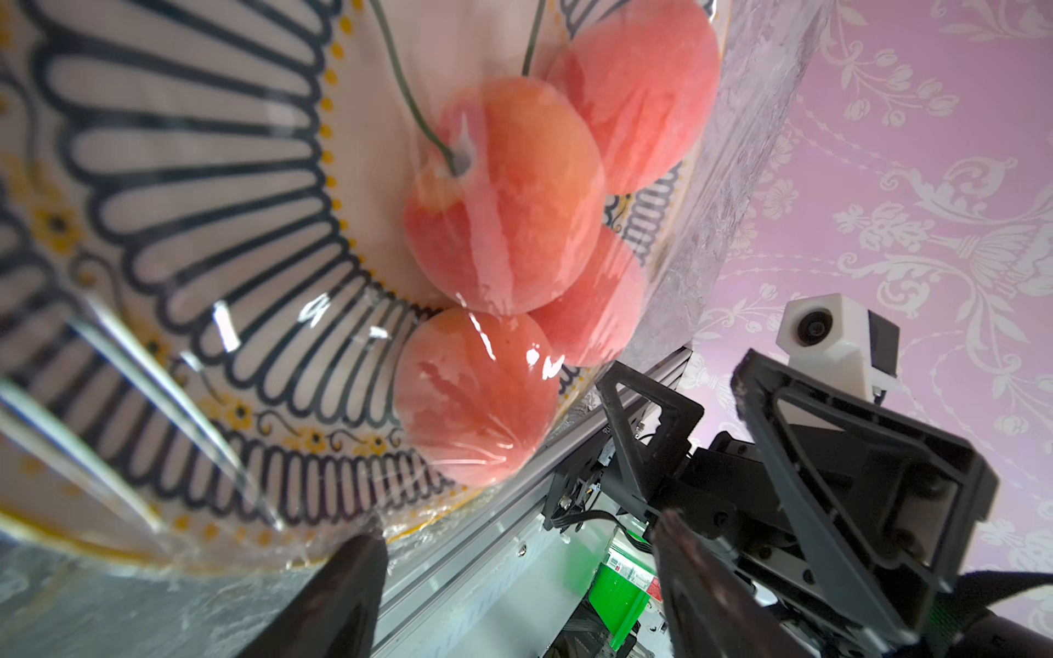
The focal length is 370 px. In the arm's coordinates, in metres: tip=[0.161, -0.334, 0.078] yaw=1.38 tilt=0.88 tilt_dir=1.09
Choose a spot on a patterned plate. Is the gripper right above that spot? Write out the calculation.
Patterned plate: pixel (210, 156)
Spot straight below the gripper: (478, 489)
Error right in the image ≈ -0.016 m
Error up in the image ≈ 0.081 m
Image right, in the arm's axes = (cos(yaw), sin(yaw)) = (cos(1.38), sin(1.38)) = (0.190, 0.982)
Image up, in the arm's axes = (-sin(yaw), cos(yaw)) = (-0.982, 0.190)
Move = error right · image right + error up · image up = -0.016 · (0.190, 0.982) + 0.081 · (-0.982, 0.190) = (-0.083, 0.000) m
Goal = tip + move = (0.161, -0.334) + (-0.083, 0.000) = (0.078, -0.334) m
Distance to move = √((-0.083)² + 0.000²) = 0.083 m
Lined up (within 0.02 m)? 0.083 ≥ 0.02, so no
